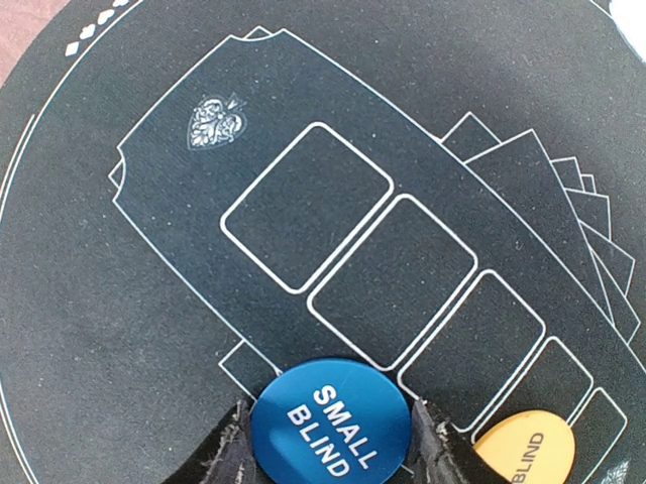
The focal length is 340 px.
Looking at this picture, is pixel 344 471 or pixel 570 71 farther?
pixel 570 71

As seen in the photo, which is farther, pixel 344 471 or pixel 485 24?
pixel 485 24

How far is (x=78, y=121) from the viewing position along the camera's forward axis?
0.106 meters

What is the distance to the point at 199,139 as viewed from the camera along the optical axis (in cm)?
10.4

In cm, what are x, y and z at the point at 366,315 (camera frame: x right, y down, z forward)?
(1.1, 2.2, 9.8)

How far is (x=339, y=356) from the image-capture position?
0.096 meters

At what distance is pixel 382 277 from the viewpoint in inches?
3.89

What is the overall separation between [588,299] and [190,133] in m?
0.151

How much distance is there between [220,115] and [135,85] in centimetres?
4.1

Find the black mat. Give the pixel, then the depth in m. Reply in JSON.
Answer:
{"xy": [121, 303], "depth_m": 0.098}

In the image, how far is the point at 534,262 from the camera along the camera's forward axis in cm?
9.9

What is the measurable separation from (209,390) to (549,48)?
18.4cm

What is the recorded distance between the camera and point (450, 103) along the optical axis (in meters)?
0.105

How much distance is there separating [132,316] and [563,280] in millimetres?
145

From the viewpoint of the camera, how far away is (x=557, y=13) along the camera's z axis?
112 millimetres

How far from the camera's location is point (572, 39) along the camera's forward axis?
0.110 meters

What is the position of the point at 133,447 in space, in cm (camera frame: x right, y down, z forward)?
(-6.9, 7.3, 9.2)
